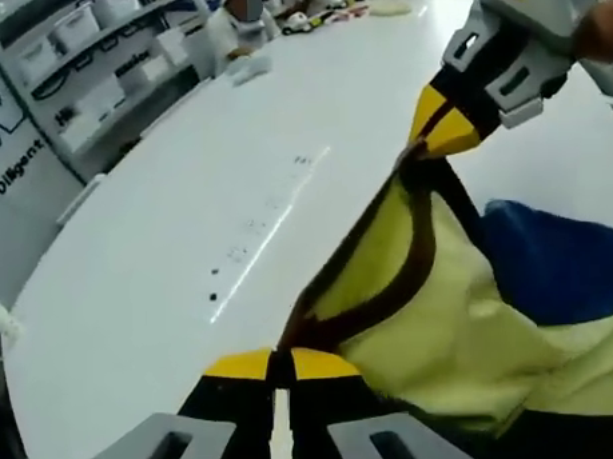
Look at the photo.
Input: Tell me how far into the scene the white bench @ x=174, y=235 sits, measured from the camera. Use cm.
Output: Looks like 38.1 cm.
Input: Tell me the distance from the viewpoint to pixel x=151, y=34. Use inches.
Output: It's 73.3 in away.
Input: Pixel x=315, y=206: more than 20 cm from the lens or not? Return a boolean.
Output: true
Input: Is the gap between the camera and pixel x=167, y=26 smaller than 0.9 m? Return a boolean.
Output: false
